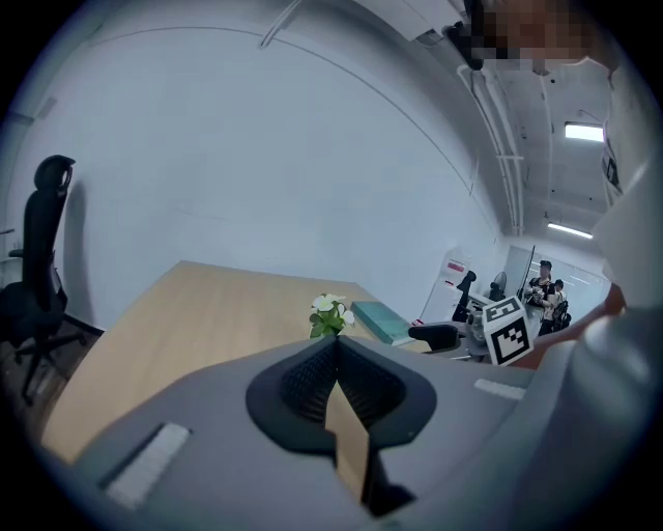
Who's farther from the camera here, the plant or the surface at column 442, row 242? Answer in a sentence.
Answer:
In terms of distance to the camera, between the plant and the surface at column 442, row 242 the larger belongs to the surface at column 442, row 242.
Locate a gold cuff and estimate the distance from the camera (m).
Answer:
I don't see the gold cuff anywhere in the frame.
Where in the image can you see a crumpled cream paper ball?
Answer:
I can't find the crumpled cream paper ball in this picture.
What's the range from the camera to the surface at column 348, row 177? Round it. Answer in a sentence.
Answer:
The range from the camera to the surface at column 348, row 177 is 0.85 meters.
